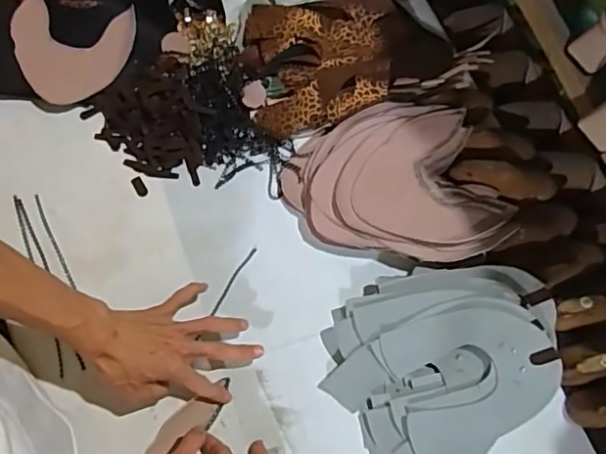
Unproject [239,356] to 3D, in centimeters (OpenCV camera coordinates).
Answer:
(-7.1, 14.2, 60.7)

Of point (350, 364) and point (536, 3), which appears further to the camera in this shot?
point (536, 3)

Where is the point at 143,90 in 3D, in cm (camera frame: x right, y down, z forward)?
(-21.1, -18.1, 70.3)

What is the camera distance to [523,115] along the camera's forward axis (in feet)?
2.808

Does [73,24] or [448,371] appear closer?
[448,371]

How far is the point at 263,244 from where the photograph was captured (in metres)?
0.693

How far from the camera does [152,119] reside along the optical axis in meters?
0.694

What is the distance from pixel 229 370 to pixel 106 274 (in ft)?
0.614

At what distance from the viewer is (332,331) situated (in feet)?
2.194

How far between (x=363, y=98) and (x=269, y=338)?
32.2 centimetres

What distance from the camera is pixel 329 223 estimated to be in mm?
679

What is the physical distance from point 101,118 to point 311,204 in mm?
304

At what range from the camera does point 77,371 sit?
60.3cm

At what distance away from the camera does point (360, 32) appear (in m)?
0.725

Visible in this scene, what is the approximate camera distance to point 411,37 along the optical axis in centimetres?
76.0

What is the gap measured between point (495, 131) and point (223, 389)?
1.600 ft

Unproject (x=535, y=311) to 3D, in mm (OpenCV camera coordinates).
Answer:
(241, 89, 629)

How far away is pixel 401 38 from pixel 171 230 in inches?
15.54

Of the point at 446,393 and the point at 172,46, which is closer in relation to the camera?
the point at 446,393

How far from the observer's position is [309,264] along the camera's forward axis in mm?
697

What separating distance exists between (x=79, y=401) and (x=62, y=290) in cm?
19.3
